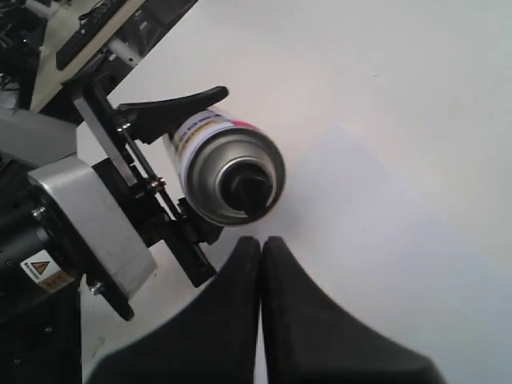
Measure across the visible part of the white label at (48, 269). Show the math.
Actual span ≈ 1.6 cm
Opposite edges: (36, 282), (55, 263)
Span in the image = √((55 - 36)² + (282 - 263)²) = 27 px
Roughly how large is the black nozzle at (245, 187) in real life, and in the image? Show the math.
Actual span ≈ 2.8 cm
Opposite edges: (223, 176), (269, 199)
Span in the image = √((269 - 223)² + (199 - 176)²) = 51 px
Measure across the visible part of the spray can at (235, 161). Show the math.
Actual span ≈ 6.2 cm
Opposite edges: (182, 188), (274, 142)
Span in the image = √((274 - 182)² + (188 - 142)²) = 103 px
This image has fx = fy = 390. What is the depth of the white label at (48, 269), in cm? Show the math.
Distance = focal length · actual span / span in the image = 390 · 1.6 / 27 = 23.1 cm
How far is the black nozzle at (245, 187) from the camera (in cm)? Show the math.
Distance = focal length · actual span / span in the image = 390 · 2.8 / 51 = 21.4 cm
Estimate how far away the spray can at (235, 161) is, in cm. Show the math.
Distance = focal length · actual span / span in the image = 390 · 6.2 / 103 = 23.5 cm
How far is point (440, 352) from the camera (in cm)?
25.7
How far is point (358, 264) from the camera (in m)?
0.322
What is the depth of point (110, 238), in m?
0.203
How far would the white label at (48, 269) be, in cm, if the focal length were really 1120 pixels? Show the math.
Distance = focal length · actual span / span in the image = 1120 · 1.6 / 27 = 66.4 cm
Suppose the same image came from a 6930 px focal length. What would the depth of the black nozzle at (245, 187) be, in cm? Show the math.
Distance = focal length · actual span / span in the image = 6930 · 2.8 / 51 = 380.5 cm
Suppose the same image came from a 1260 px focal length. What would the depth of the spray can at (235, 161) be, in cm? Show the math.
Distance = focal length · actual span / span in the image = 1260 · 6.2 / 103 = 75.8 cm
